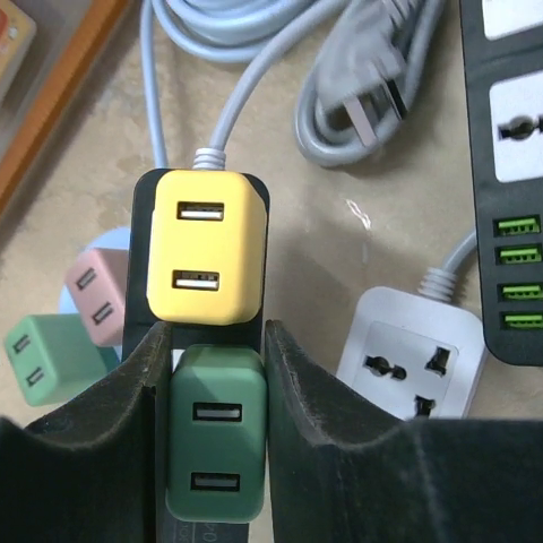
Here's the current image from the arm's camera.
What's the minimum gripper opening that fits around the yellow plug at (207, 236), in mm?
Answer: 29 mm, roughly.
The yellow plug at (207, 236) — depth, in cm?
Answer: The depth is 12.4 cm.
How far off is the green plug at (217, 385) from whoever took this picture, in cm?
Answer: I'd say 11.5 cm.
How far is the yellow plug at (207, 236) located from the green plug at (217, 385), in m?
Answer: It's about 0.036 m.
